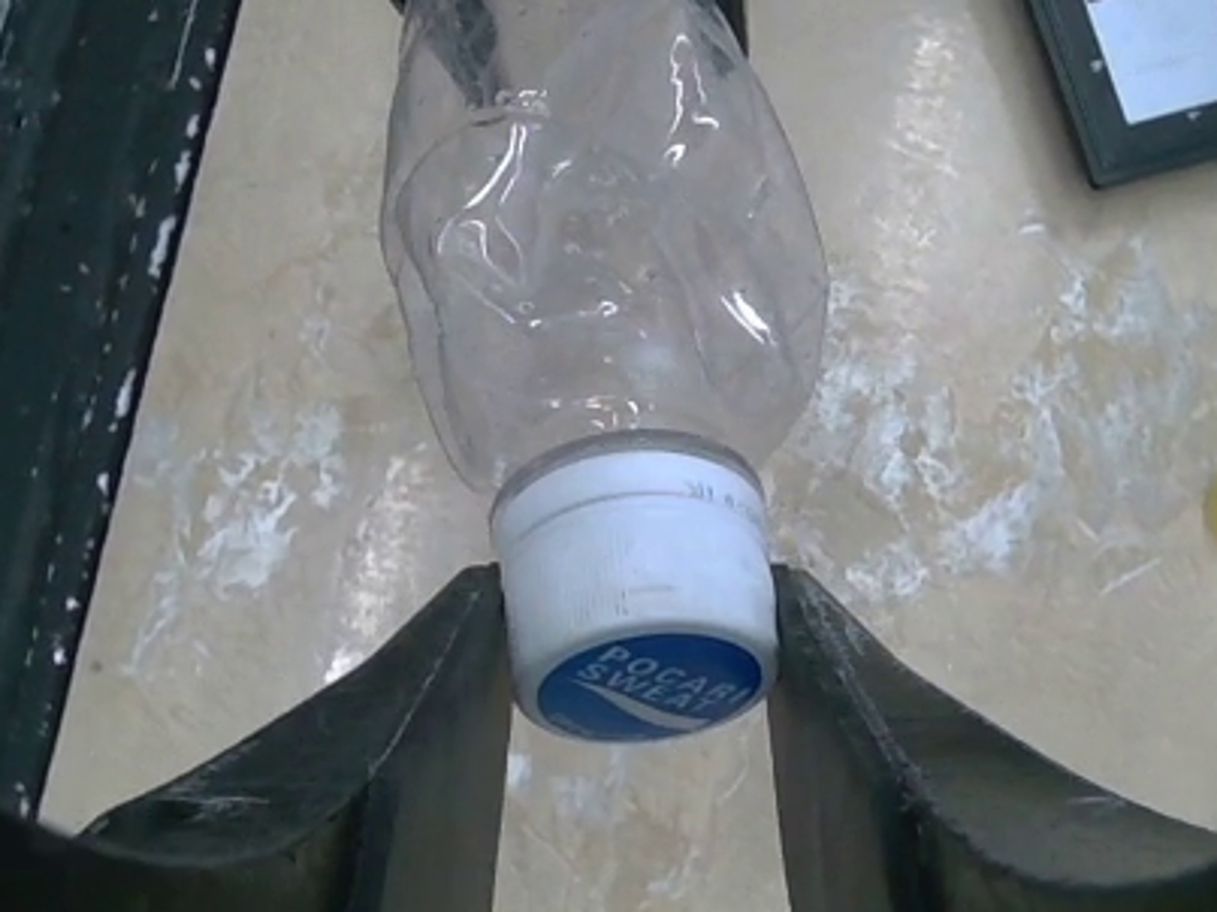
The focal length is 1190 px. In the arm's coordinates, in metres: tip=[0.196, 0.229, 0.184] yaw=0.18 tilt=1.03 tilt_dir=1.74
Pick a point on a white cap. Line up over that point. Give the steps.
White cap: pixel (638, 587)
Where the gripper would land: (640, 595)
Offset right in the image ≈ 0.000 m
Offset up in the image ≈ 0.000 m
Image right, in the arm's axes = (cos(yaw), sin(yaw)) = (cos(0.18), sin(0.18)) = (0.984, 0.179)
Image up, in the arm's axes = (-sin(yaw), cos(yaw)) = (-0.179, 0.984)
Move = offset right × image right + offset up × image up = 0.000 × (0.984, 0.179) + 0.000 × (-0.179, 0.984) = (0.000, 0.000) m
Target = tip + move = (0.196, 0.229) + (0.000, 0.000) = (0.196, 0.229) m
Distance to move = √(0.000² + 0.000²) = 0.000 m
Already lined up (within 0.02 m)? 0.000 < 0.02, so yes
